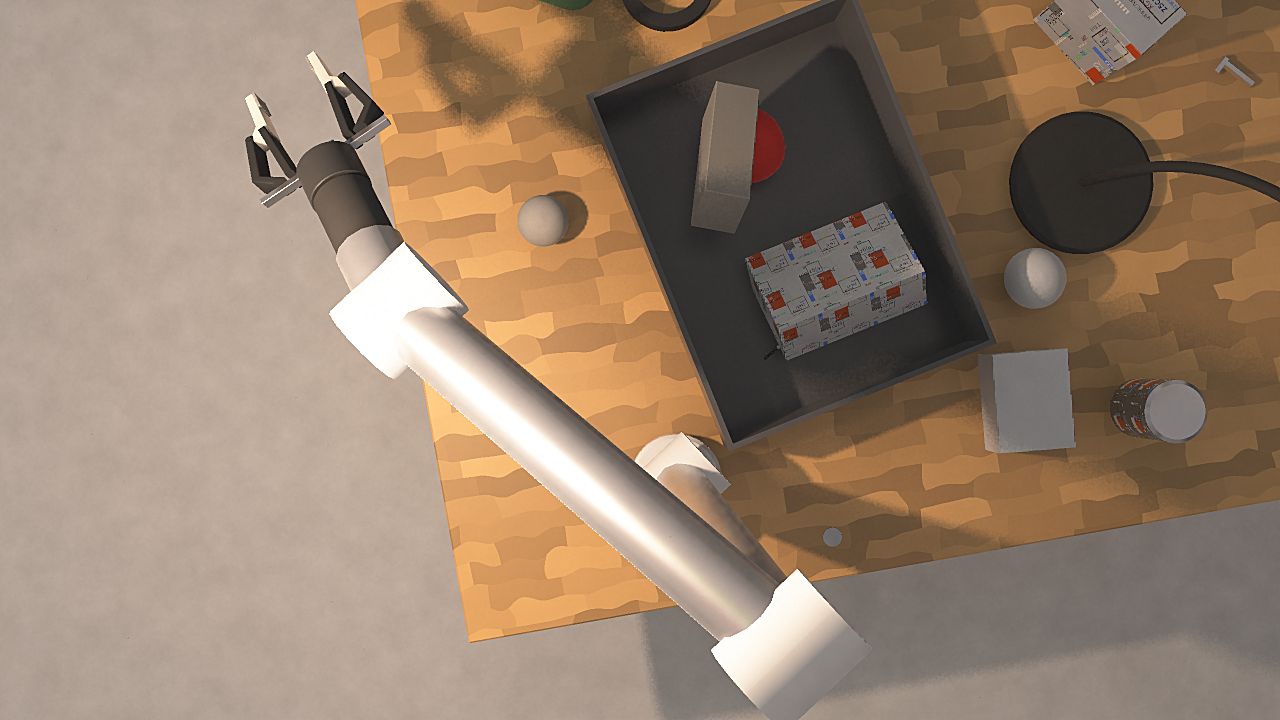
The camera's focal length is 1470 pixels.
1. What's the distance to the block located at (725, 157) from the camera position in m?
Approximately 1.46 meters.
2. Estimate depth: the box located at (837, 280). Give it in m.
Approximately 1.55 meters.
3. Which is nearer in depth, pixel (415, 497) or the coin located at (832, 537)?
The coin located at (832, 537).
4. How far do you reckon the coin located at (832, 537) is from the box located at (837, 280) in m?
Approximately 0.30 meters.
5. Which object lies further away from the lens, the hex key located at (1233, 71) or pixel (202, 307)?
Pixel (202, 307).
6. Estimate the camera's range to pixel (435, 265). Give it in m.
Approximately 1.65 meters.
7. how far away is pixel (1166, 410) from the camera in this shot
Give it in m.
Approximately 1.53 meters.
